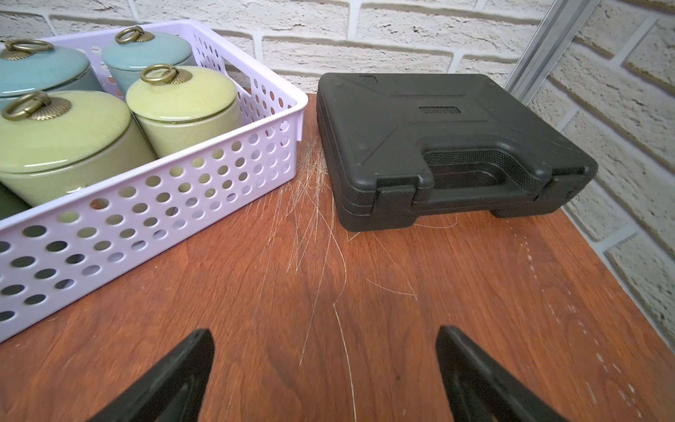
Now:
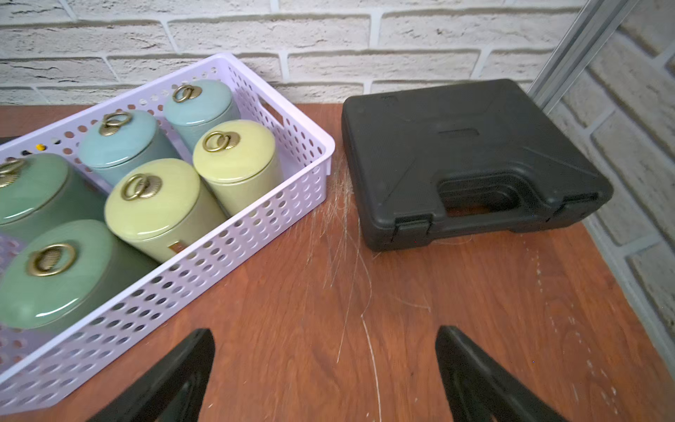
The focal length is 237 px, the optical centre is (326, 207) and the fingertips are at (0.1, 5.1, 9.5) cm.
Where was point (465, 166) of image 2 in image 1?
[450, 136]
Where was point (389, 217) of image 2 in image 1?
[369, 178]
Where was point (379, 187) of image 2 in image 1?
[359, 148]
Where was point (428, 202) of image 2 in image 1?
[414, 165]
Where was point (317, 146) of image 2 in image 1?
[287, 104]
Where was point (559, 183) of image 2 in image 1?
[546, 155]
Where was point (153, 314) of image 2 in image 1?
[29, 296]
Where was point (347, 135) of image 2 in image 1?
[322, 108]
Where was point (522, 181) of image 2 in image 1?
[508, 156]
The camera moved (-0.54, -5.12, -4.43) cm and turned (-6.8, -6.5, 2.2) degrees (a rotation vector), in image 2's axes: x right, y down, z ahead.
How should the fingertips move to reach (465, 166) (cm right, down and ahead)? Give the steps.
Same point in image 1: (450, 136)
Lens distortion: small
With the camera's turn undone = (450, 136) rotated by (6.8, 6.5, -2.2) degrees = (490, 92)
Parallax in y = 92 − 166 = -74 px
Pixels from centre = 92 − 207 = -115 px
Depth = (focal length × move down − pixels from centre × move ahead) ÷ parallax = (237 × (-5.12) − (-115) × (-4.43)) ÷ (-74) = (-1213.44 − 509.45) ÷ (-74) = -1722.89 ÷ (-74) = 23.3 cm
Right of the camera ≈ 13.7 cm
Down from the camera ≈ -3.8 cm
Offset = (right, down, depth) − fingertips = (13.7, -3.8, 23.3) − (0.1, 5.1, 9.5) = (13.6, -8.9, 13.8) cm
Between the fingers? no
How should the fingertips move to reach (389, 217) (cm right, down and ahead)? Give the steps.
Same point in image 1: (369, 178)
Lens distortion: small
With the camera's turn undone = (369, 178) rotated by (6.8, 6.5, -2.2) degrees = (397, 145)
Parallax in y = 145 − 217 = -72 px
Pixels from centre = 145 − 207 = -62 px
Depth = (focal length × move down − pixels from centre × move ahead) ÷ parallax = (237 × (-5.12) − (-62) × (-4.43)) ÷ (-72) = (-1213.44 − 274.66) ÷ (-72) = -1488.1 ÷ (-72) = 20.7 cm
Right of the camera = (x − centre x) × depth ÷ focal length = (389 − 326) × 20.7 ÷ 237 = 5.5 cm
Down from the camera = (y − centre y) × depth ÷ focal length = (217 − 207) × 20.7 ÷ 237 = 0.9 cm
Offset = (right, down, depth) − fingertips = (5.5, 0.9, 20.7) − (0.1, 5.1, 9.5) = (5.4, -4.2, 11.2) cm
Between the fingers? no
